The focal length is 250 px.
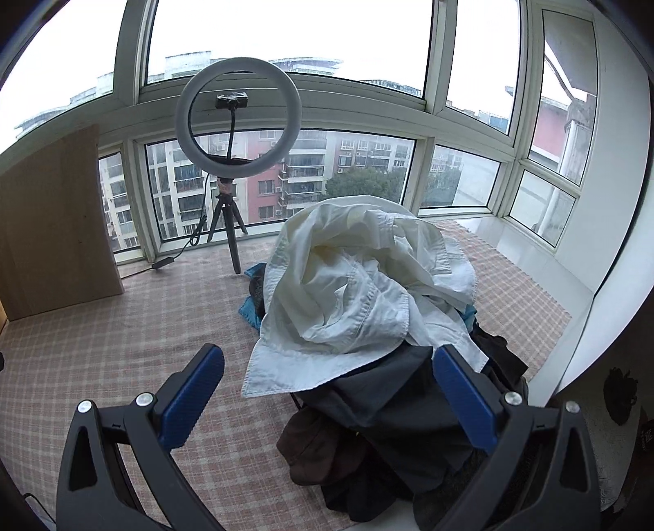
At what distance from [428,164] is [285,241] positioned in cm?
74.9

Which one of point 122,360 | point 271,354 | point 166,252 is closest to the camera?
point 271,354

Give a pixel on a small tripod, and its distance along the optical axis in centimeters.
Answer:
[225, 186], 47.6 centimeters

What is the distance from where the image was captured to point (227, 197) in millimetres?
508

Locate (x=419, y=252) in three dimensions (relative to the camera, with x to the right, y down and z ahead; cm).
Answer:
(14.4, -2.9, 37.1)

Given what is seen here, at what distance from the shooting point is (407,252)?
1.151 ft

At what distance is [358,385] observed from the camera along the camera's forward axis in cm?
23.8

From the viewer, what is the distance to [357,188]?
827 mm

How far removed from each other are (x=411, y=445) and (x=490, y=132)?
1.225 metres

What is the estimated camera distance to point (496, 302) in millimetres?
586

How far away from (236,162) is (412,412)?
0.518 metres

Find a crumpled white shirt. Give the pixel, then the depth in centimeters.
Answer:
(352, 294), 30.1 centimeters

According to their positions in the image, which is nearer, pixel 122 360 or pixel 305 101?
pixel 122 360

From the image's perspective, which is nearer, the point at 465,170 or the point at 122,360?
the point at 122,360

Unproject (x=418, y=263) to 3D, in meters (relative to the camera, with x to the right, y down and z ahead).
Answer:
(0.134, -0.011, 0.351)

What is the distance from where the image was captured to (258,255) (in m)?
0.640

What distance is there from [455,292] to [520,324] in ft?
1.289

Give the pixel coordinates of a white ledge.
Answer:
(568, 278)

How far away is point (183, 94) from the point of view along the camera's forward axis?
315mm

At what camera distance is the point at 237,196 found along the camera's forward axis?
660 millimetres
